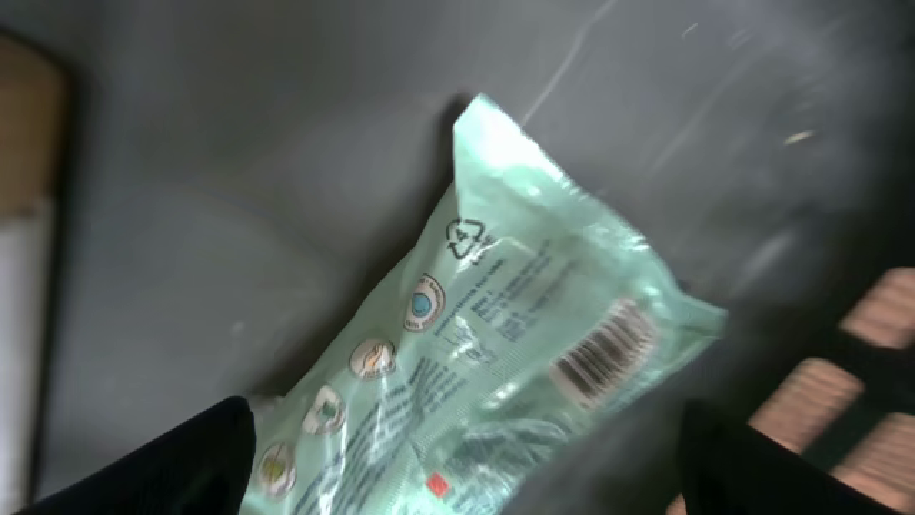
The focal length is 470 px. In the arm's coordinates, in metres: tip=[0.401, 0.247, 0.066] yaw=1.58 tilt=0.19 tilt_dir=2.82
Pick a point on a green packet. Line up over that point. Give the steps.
Green packet: pixel (529, 321)
Where the gripper would land: (450, 372)
Offset right in the image ≈ 0.019 m
Offset up in the image ≈ 0.013 m
Image right, in the arm's axes = (cos(yaw), sin(yaw)) = (cos(1.58), sin(1.58)) = (-0.009, 1.000)
Image up, in the arm's axes = (-sin(yaw), cos(yaw)) = (-1.000, -0.009)
Move = offset right · image right + offset up · image up = 0.019 · (-0.009, 1.000) + 0.013 · (-1.000, -0.009) = (-0.013, 0.019) m
New position = tip + move = (0.401, 0.247) + (-0.013, 0.019) = (0.388, 0.266) m
Length of the move = √((-0.013)² + 0.019²) = 0.023 m
Already lined up (within 0.02 m)? 0.023 ≥ 0.02, so no
